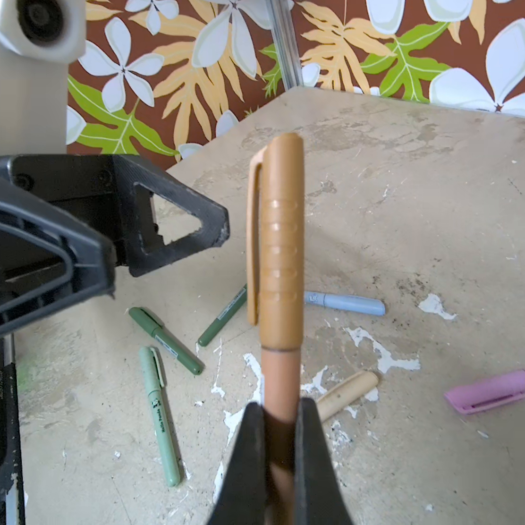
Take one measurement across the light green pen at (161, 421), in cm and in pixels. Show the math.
Actual span ≈ 13.1 cm
Opposite edges: (147, 346), (174, 485)
Span in pixels = √((174 - 147)² + (485 - 346)²) = 142 px
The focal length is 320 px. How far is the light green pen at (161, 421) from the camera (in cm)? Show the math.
Distance = focal length · actual span / span in pixels = 320 · 13.1 / 142 = 29.5 cm
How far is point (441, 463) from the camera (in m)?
0.217
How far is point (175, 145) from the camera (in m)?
0.710
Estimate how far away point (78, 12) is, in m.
0.147
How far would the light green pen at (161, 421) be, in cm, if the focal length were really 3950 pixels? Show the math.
Distance = focal length · actual span / span in pixels = 3950 · 13.1 / 142 = 364.4 cm
